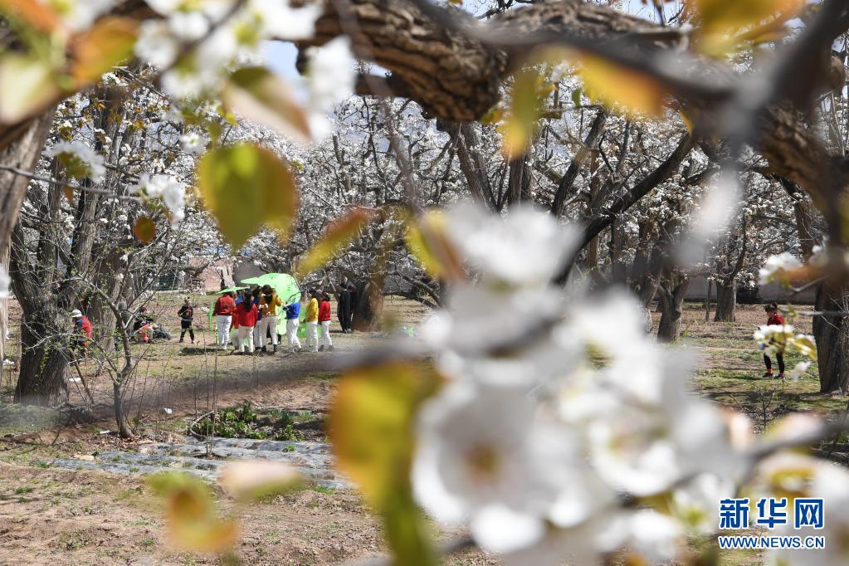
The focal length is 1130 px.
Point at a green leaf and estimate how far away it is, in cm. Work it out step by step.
Position in the image: (247, 191)
Edges: (205, 154), (290, 226)
Apparent size = √((290 − 205)² + (226 − 154)²) = 111 px
True size ≈ 3.5 cm
Distance = focal length × true size ÷ apparent size = 1130 × 3.5 ÷ 111 = 35.6 cm
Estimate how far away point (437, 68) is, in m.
0.404
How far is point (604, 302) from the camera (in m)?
0.339
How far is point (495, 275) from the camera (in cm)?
33.8
